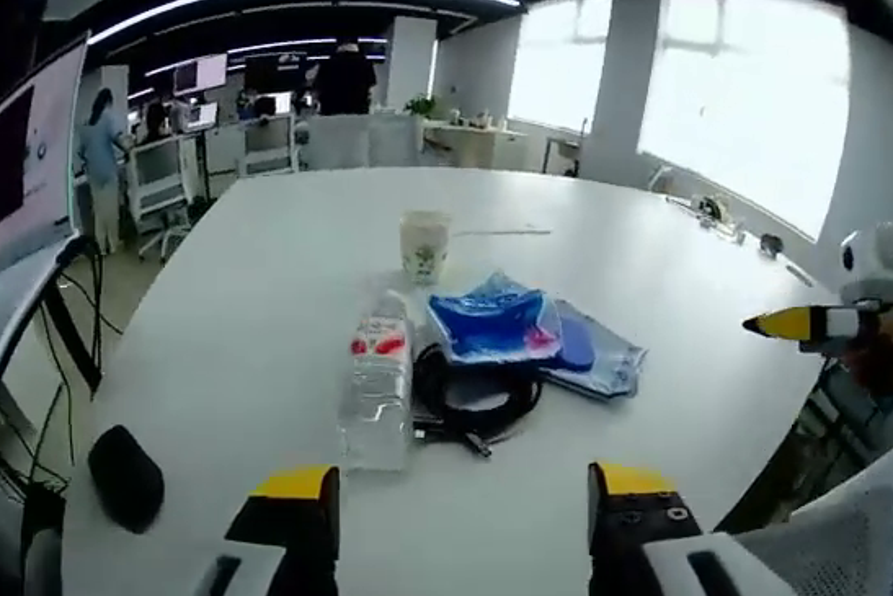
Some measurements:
range the paper cup at column 422, row 247 to the round white table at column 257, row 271: 24.7 cm
depth of the paper cup: 41.2 cm
gripper opening for the paper cup: 5.7 cm
